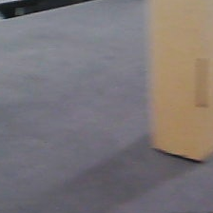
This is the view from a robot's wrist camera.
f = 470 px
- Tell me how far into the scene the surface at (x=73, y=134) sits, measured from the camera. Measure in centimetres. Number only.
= 49.1
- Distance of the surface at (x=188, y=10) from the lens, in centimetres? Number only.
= 35.8
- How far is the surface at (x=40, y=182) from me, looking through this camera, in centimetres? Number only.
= 41.5
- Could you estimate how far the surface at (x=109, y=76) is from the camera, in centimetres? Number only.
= 64.0
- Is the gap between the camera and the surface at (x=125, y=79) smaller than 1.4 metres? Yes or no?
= Yes.
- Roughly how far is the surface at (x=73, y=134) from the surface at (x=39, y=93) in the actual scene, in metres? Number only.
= 0.129
